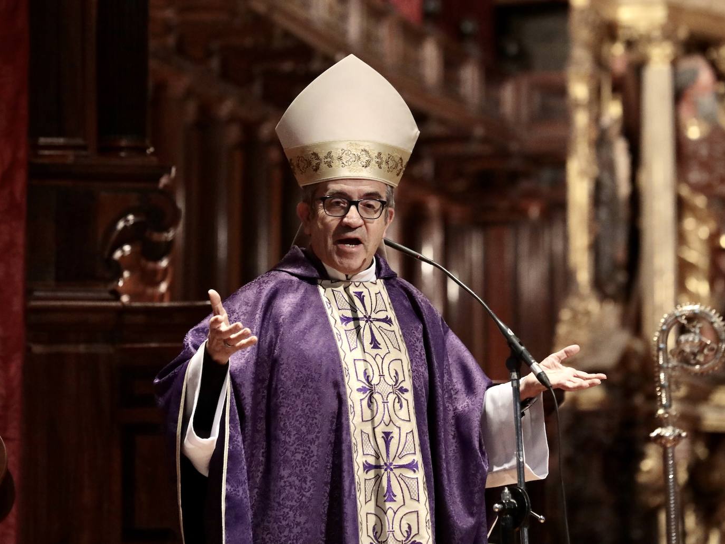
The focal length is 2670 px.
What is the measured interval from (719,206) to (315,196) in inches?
466

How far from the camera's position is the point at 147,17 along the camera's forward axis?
29.3ft

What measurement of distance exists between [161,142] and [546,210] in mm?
11859

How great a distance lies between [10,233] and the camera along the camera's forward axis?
8320 millimetres

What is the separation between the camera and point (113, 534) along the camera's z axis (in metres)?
8.16

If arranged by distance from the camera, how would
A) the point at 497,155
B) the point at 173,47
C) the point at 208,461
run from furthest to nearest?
1. the point at 497,155
2. the point at 173,47
3. the point at 208,461

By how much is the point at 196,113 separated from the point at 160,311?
411 inches

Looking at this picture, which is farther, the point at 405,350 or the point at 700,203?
the point at 700,203

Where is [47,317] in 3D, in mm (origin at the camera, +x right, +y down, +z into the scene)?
(-969, 140, 8234)

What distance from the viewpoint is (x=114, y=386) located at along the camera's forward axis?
8211mm

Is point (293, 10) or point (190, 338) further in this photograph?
point (293, 10)

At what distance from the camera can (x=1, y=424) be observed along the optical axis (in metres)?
8.19

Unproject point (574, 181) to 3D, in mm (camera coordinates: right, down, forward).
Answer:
(1559, -663, 19672)

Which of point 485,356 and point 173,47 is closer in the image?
point 173,47

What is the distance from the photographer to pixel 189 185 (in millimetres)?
18313

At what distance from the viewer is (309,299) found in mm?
7031

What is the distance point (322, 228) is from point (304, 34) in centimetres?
1158

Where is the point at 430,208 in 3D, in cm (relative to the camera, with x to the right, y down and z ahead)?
(72, -67, 2822)

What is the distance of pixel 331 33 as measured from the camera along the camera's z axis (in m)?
19.3

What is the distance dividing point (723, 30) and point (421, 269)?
8900mm

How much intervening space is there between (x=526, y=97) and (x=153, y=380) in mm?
20036

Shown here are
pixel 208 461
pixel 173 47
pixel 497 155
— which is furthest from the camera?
pixel 497 155

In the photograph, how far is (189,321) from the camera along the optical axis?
8.28m
